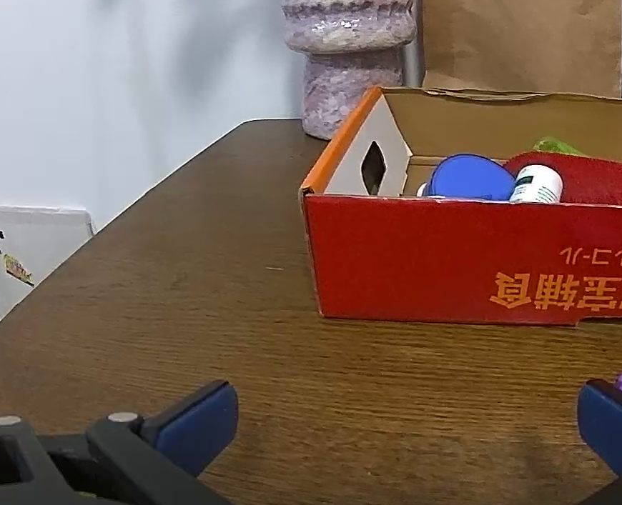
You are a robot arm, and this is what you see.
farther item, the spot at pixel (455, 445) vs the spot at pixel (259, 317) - the spot at pixel (259, 317)
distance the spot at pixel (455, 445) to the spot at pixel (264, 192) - 28 centimeters
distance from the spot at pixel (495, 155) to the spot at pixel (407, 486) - 32 centimeters
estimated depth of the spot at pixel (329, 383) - 23 centimeters
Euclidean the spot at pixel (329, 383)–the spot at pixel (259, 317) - 7 centimeters
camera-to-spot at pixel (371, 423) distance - 21 centimeters
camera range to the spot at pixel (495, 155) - 43 centimeters
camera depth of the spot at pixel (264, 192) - 43 centimeters
